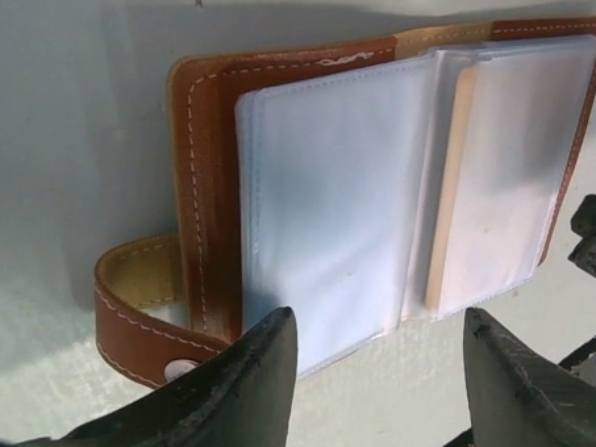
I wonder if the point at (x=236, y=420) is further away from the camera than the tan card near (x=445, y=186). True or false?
false
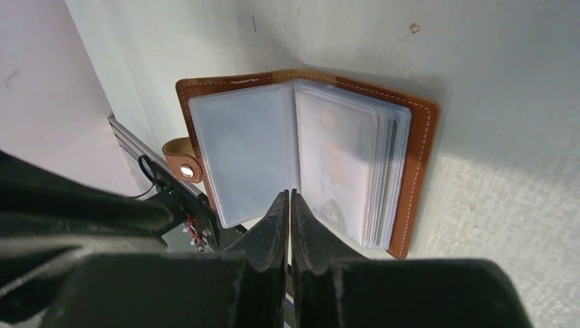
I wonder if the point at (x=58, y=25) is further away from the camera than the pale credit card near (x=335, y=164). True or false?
true
